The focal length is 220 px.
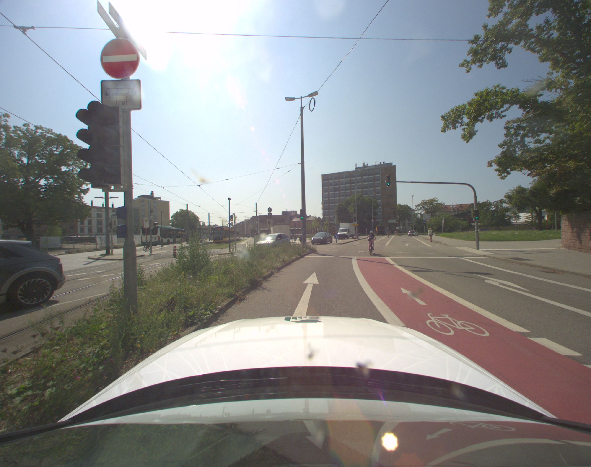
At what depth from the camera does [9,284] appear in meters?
4.70

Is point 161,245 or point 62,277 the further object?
point 161,245

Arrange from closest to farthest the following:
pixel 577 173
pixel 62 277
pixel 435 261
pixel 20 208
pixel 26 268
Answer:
1. pixel 26 268
2. pixel 62 277
3. pixel 435 261
4. pixel 577 173
5. pixel 20 208

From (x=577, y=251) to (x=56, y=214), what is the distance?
60114mm

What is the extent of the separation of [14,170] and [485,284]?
50837mm

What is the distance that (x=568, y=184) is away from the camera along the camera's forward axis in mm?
12220

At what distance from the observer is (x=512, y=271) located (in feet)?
27.5

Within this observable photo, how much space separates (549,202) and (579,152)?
2996mm

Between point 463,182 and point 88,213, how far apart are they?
2321 inches

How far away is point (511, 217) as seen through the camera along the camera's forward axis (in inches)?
3010

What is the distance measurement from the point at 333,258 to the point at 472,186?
13.5 meters

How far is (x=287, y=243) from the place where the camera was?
14528mm

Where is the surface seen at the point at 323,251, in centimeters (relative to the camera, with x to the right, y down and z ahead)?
(179, 146, 1657)

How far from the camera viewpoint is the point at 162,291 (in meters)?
4.76

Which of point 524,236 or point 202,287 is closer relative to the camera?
point 202,287

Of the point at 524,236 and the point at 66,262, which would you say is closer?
the point at 66,262

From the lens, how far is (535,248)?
631 inches

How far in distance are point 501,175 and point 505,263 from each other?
4.97 meters

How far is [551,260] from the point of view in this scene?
405 inches

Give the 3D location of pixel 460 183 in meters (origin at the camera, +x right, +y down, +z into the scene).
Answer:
(12.58, -3.79, 17.36)

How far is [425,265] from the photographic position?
32.8 feet

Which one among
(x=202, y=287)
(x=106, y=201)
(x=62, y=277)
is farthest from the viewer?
(x=106, y=201)

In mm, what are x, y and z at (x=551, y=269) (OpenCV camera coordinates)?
(9970, 1450, 8740)
